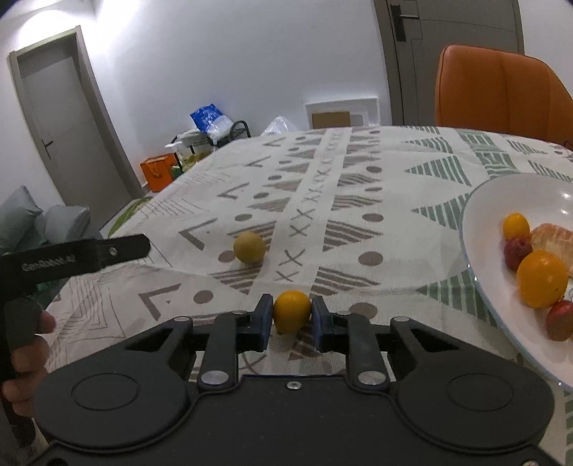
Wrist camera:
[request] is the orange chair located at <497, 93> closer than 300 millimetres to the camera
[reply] No
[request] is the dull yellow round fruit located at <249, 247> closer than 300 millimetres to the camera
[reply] Yes
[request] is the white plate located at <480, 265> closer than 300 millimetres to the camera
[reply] Yes
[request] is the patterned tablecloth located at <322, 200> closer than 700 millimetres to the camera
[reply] Yes
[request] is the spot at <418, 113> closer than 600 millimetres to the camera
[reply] No
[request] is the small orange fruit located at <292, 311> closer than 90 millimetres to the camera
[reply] No
